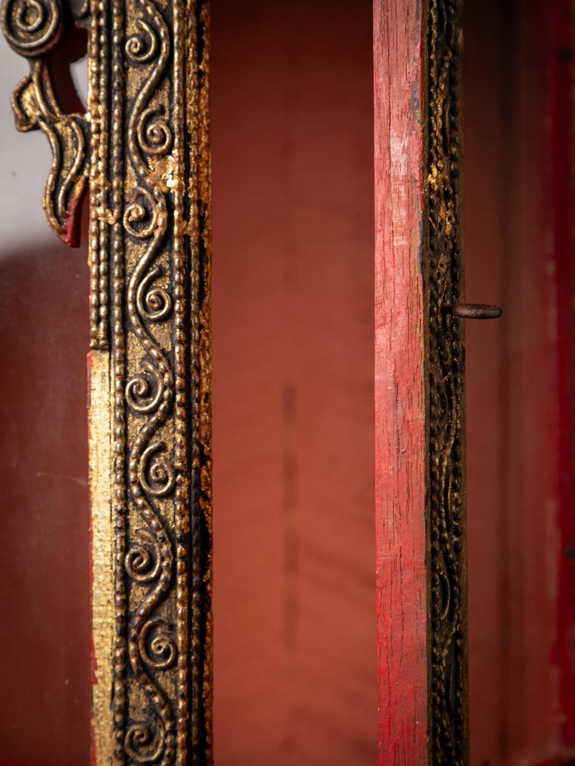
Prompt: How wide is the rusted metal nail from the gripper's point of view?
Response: 5 millimeters

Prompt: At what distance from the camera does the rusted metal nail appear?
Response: 268 millimeters

